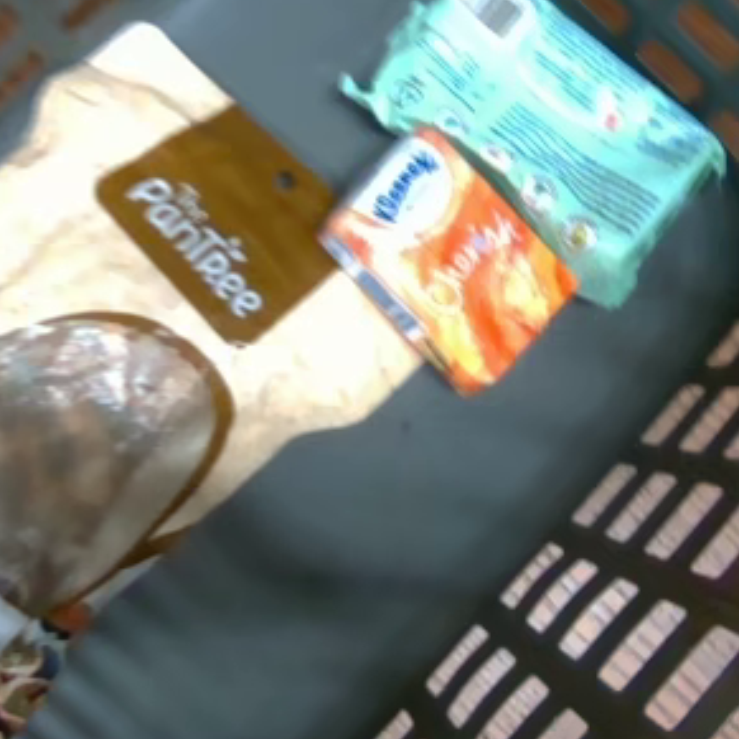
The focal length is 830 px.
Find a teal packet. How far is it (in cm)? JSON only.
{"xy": [496, 72], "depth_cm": 28.0}
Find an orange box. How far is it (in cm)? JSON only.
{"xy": [440, 250], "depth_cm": 26.3}
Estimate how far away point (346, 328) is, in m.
0.276
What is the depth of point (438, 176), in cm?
26.5
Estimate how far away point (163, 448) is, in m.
0.265
